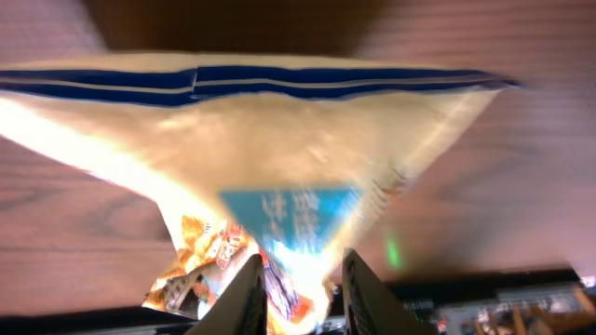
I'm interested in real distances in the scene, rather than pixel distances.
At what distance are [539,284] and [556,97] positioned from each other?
0.294 meters

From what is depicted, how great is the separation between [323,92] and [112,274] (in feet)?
0.790

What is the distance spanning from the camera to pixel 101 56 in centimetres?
11.7

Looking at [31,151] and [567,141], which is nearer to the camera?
[31,151]

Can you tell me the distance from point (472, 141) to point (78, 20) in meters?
0.197

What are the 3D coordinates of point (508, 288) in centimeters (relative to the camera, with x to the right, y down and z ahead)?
(24.4, 14.0, 34.2)

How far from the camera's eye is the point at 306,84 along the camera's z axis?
0.135m

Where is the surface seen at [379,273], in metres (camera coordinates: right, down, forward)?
(0.087, 0.111, 0.312)

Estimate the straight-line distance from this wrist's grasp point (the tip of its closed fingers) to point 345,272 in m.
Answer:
0.024

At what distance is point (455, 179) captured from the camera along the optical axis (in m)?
0.202

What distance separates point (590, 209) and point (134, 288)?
40.8 cm

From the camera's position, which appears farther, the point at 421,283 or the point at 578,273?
the point at 578,273

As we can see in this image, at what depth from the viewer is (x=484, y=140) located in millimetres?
175

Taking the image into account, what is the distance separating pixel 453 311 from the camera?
33.6 centimetres

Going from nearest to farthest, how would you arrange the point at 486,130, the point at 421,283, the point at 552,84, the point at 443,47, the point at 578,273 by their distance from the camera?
the point at 443,47, the point at 552,84, the point at 486,130, the point at 421,283, the point at 578,273

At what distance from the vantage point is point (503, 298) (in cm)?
33.9

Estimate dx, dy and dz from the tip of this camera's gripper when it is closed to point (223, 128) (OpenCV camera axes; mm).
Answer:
(-35, -53, 54)

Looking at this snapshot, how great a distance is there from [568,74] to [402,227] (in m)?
0.144

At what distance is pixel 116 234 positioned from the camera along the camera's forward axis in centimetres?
21.0

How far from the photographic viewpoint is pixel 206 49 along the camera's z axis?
4.68 inches

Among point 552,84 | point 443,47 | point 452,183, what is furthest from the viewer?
point 452,183

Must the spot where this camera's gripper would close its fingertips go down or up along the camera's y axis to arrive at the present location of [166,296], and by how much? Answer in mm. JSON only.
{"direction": "down", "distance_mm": 41}

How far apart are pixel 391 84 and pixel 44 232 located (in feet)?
0.772

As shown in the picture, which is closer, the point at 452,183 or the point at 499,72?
the point at 499,72

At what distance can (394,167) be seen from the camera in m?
0.185

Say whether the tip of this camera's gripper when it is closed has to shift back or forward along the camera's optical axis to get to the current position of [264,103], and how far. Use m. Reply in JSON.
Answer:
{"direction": "forward", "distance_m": 0.046}

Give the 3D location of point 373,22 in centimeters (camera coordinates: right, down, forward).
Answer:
(3.1, -5.6, 11.8)
